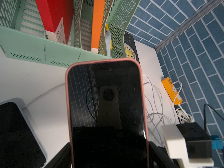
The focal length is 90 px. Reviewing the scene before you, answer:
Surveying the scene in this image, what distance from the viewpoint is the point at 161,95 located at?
50.3 cm

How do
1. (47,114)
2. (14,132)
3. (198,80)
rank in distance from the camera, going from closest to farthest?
(14,132), (47,114), (198,80)

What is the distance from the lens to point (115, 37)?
40.0cm

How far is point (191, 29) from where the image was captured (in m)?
0.568

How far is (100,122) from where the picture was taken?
0.271 feet

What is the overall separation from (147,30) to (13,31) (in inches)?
24.41

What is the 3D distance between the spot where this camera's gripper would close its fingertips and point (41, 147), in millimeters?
199

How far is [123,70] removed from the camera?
0.083m

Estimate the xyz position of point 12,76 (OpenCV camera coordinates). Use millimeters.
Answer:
(-237, -16, 219)

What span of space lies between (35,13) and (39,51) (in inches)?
7.00

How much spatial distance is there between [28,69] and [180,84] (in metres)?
0.730

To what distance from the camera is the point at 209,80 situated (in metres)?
0.491

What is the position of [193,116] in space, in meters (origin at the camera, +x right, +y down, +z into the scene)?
(0.456, 0.171, 0.526)

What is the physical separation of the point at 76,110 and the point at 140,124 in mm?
58

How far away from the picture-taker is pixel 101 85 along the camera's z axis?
84 mm

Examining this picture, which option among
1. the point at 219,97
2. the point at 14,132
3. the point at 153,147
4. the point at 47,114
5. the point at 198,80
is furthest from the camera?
the point at 198,80

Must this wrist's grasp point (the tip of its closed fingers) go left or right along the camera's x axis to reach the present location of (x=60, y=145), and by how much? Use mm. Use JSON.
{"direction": "left", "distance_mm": 123}

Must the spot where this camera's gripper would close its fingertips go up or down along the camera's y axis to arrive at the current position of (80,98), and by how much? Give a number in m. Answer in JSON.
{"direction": "up", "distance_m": 0.043}

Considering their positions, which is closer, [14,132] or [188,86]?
[14,132]

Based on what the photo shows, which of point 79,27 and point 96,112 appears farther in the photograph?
point 79,27

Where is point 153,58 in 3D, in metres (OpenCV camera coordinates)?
(0.284, -0.156, 0.650)

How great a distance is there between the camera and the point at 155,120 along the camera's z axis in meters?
0.427

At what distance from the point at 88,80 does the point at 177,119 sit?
0.621 meters

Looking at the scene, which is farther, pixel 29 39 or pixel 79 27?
pixel 79 27

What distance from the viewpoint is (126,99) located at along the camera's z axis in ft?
0.271

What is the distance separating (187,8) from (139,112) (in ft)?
2.295

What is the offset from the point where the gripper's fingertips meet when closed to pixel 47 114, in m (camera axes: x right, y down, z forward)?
(-0.158, 0.017, 0.133)
